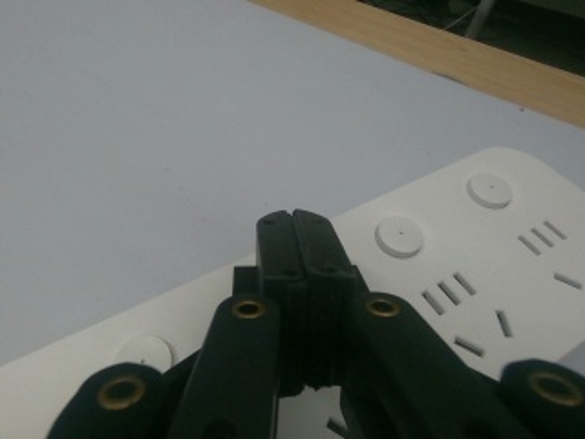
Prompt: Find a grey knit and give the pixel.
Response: Not visible.

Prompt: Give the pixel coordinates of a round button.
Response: [397, 236]

